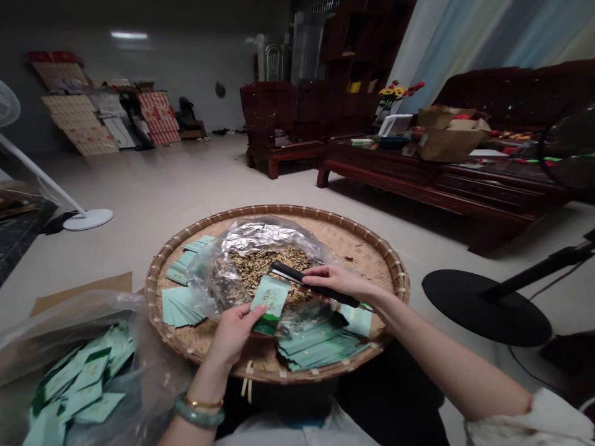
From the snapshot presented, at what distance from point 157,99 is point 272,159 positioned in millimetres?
3675

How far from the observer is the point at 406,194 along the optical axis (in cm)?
148.8

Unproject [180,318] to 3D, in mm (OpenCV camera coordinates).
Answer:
(-275, 299, 409)

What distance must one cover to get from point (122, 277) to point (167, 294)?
30.4 centimetres

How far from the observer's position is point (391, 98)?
2.62m

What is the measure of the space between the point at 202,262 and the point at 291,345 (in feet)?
0.89

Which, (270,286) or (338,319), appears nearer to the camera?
(270,286)

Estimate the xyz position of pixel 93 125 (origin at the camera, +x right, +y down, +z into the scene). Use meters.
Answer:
(-3.723, -2.409, 2.835)

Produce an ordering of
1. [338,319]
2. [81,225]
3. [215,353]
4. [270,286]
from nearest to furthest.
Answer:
[215,353], [270,286], [338,319], [81,225]

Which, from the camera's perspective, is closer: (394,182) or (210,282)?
(210,282)

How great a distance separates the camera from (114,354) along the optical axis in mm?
445

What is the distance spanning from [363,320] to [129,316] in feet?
2.06

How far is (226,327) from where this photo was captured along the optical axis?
289 mm

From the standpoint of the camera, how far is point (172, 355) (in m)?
0.36

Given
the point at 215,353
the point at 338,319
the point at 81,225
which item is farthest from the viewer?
the point at 81,225

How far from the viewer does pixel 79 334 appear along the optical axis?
1.575ft

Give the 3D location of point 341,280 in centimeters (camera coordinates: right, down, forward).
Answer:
(7.0, 12.8, 34.9)

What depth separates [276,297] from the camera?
0.35m

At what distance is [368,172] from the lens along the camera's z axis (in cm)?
156.4

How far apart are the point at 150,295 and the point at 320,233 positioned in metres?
0.58

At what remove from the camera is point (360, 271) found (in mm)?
601

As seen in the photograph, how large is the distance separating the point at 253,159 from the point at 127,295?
239.7 centimetres
